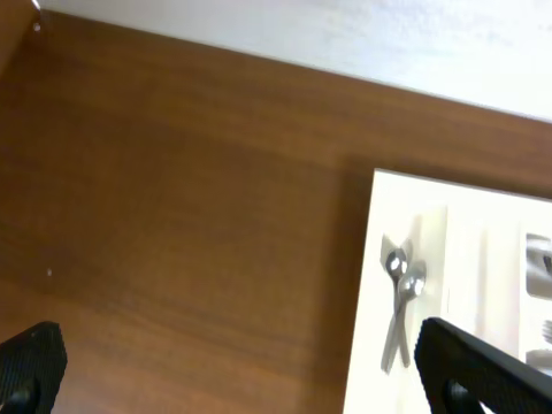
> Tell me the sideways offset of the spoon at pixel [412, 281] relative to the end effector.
right by 0.206 meters
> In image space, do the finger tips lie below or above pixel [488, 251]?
below
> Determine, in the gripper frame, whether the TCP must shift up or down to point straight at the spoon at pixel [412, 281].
down
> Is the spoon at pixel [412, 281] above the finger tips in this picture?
yes
